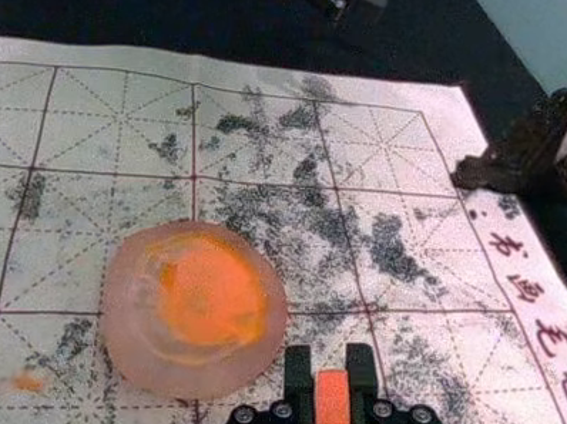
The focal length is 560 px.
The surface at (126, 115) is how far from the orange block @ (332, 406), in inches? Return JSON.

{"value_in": 12}

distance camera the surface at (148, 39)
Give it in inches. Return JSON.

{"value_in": 18}

